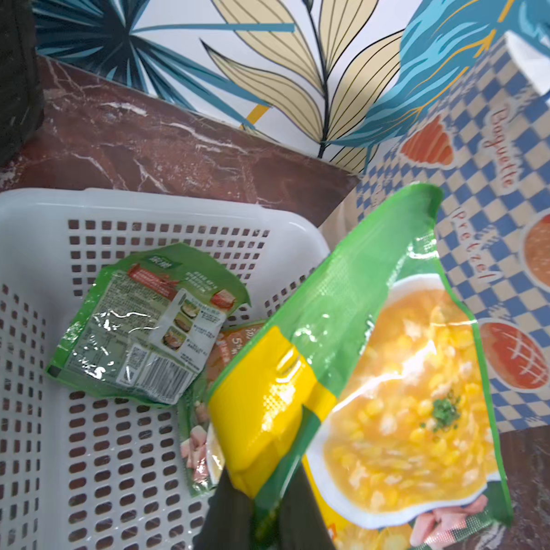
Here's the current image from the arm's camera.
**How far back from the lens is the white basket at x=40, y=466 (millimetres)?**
204 millimetres.

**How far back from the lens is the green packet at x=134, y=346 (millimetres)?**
250 millimetres.

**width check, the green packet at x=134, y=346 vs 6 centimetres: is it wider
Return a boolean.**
True

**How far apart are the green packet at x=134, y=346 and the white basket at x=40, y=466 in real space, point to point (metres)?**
0.091 metres.

